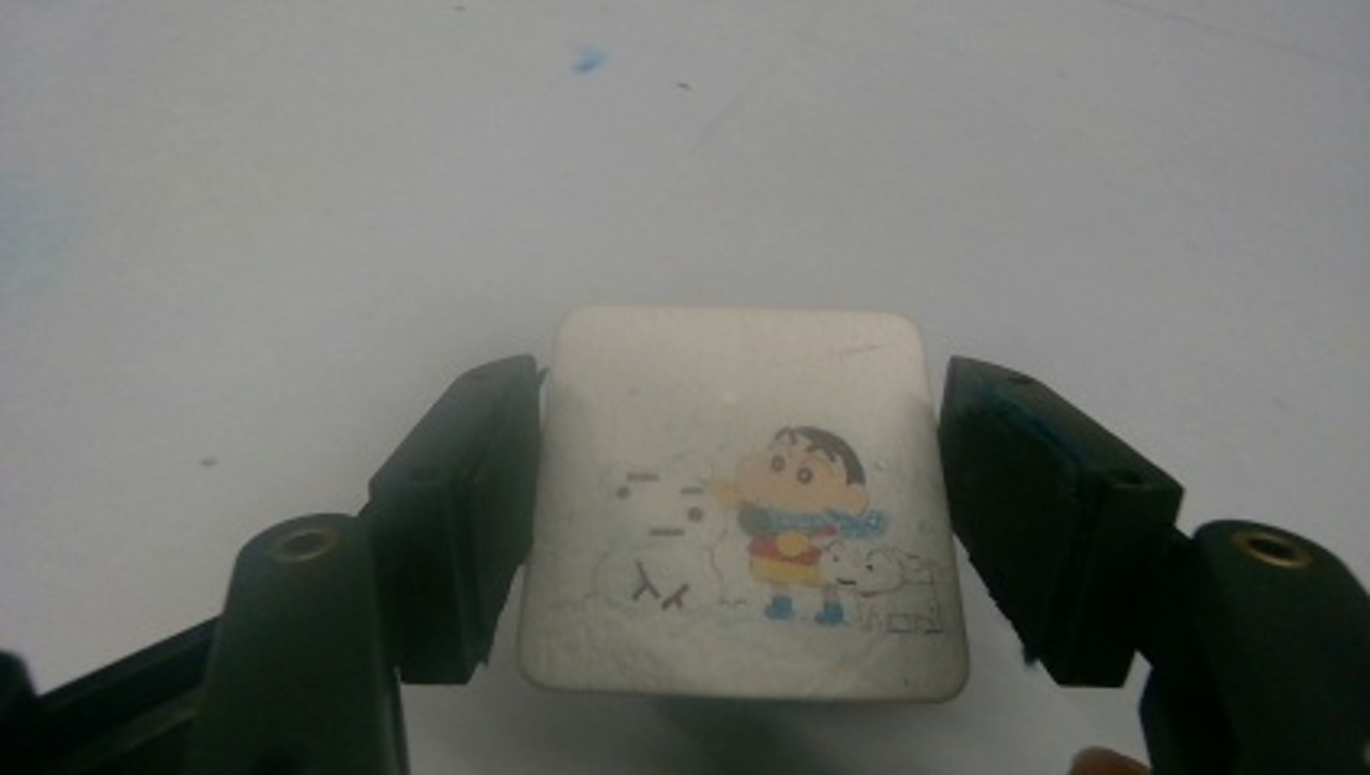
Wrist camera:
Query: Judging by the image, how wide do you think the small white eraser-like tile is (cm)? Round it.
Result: 5
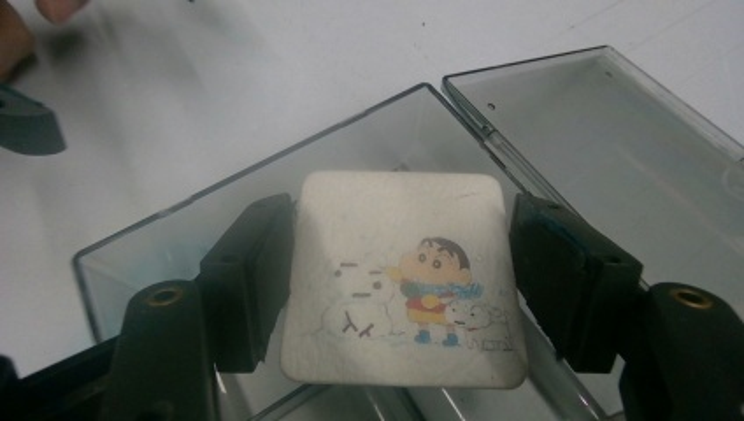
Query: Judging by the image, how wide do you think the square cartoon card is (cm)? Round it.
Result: 5
